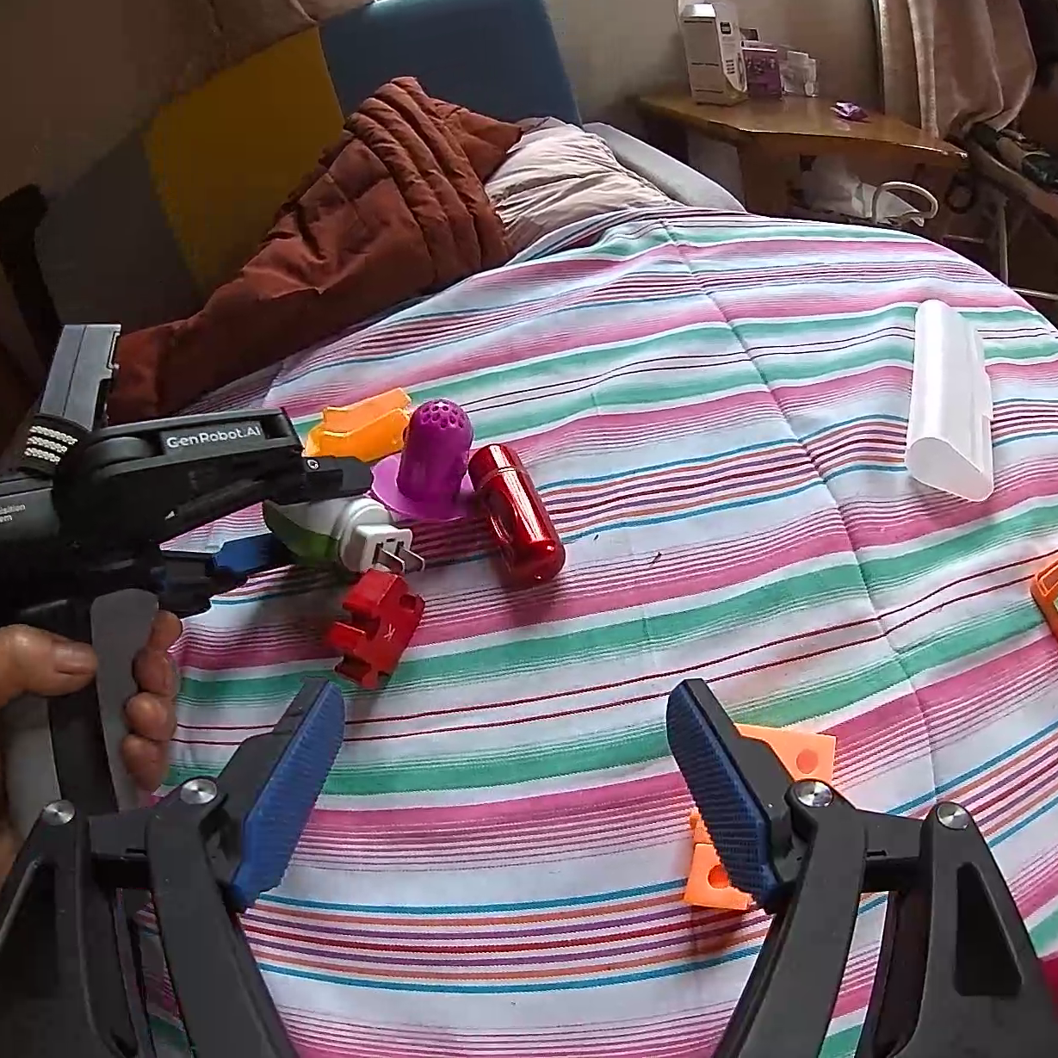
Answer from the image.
**Question:** Please identify which of the white tube case at x=948, y=405 and the brown quilt at x=354, y=224 is nearest the camera. Answer in a sentence.
**Answer:** The nearer one is the white tube case.

**Question:** What's the range from the camera to the red capsule at x=515, y=514 (millimeters)? A rough figure will do. Tell me briefly.
**Answer:** Estimated at 222 mm.

**Question:** Planning a pinch grasp: is the red capsule at x=515, y=514 narrower than the 40 mm finger gap?
**Answer:** Yes.

